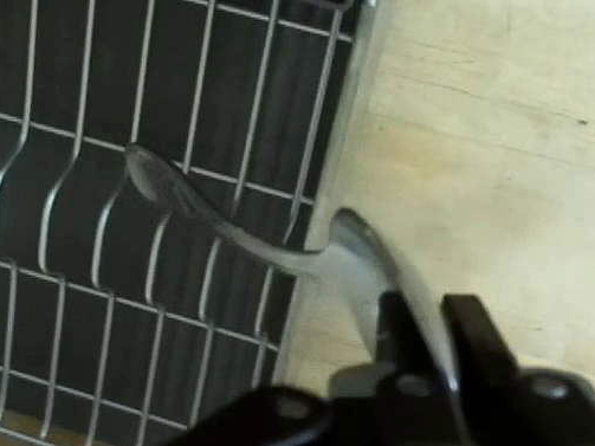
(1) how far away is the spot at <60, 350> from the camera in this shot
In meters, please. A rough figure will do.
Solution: I'd say 0.51 metres.
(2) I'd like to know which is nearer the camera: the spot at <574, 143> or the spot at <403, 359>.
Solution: Going with the spot at <403, 359>.
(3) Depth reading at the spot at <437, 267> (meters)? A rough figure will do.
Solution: Approximately 0.50 metres.
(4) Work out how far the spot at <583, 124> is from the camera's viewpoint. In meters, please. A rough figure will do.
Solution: Somewhere near 0.45 metres.
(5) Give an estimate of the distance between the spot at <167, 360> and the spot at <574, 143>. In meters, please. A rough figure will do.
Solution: Roughly 0.25 metres in a straight line.
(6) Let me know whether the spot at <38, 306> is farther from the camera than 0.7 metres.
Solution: nope
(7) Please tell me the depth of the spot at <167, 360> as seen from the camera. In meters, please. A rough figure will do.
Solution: Around 0.50 metres.
